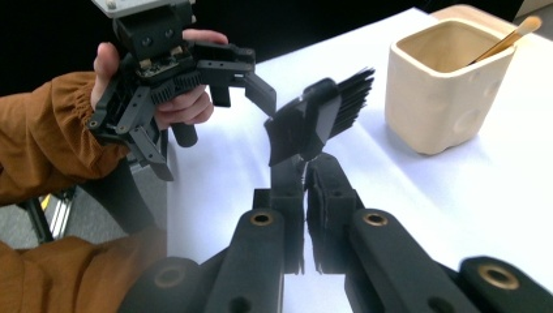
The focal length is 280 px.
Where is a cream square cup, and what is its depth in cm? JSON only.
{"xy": [442, 89], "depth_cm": 24.2}
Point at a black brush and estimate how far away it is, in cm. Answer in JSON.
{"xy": [320, 114], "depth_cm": 7.4}
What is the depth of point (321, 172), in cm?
9.1
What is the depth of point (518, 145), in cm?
29.7
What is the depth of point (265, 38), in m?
0.772
